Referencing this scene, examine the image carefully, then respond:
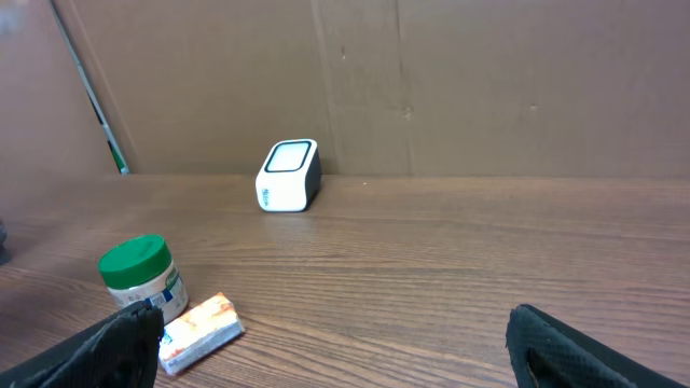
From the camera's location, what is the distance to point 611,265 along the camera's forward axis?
35.6 centimetres

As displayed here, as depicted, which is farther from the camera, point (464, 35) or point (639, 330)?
point (464, 35)

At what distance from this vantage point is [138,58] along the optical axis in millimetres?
804

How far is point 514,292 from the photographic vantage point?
1.132ft

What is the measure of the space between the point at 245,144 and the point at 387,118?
34.2 centimetres

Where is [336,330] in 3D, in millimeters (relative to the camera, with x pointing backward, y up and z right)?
(-338, -133, -5)

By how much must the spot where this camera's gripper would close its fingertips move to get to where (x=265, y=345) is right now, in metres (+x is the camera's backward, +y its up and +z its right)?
(-0.240, -0.112, -0.073)

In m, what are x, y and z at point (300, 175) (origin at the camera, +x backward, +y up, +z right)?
(-0.564, 0.028, -0.067)

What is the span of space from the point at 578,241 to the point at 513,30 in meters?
0.296

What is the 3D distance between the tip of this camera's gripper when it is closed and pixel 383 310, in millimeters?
273

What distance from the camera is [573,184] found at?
0.521 m

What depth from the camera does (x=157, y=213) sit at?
0.667 meters

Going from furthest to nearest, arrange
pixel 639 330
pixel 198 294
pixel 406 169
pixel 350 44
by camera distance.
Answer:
pixel 406 169 → pixel 350 44 → pixel 198 294 → pixel 639 330

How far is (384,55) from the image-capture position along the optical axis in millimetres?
569

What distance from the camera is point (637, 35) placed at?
17.07 inches

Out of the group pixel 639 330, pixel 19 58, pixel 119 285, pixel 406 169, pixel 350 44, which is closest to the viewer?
pixel 639 330

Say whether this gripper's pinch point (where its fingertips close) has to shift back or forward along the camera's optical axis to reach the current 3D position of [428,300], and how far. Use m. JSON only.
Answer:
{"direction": "forward", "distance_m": 0.259}

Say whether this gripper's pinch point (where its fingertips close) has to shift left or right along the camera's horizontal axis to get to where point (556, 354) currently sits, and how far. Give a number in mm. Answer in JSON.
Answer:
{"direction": "right", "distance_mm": 47}

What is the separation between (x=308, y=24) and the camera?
0.595 meters

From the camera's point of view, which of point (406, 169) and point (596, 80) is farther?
point (406, 169)

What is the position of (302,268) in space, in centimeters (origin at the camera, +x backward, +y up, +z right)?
(-43.8, -9.5, -4.9)

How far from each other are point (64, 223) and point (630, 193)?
0.982 meters

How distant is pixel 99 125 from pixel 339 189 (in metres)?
0.809

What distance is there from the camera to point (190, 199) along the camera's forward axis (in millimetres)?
711

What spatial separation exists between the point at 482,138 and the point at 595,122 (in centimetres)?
15.3

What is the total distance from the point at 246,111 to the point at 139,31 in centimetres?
30.7

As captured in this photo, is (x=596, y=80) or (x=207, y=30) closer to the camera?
(x=596, y=80)
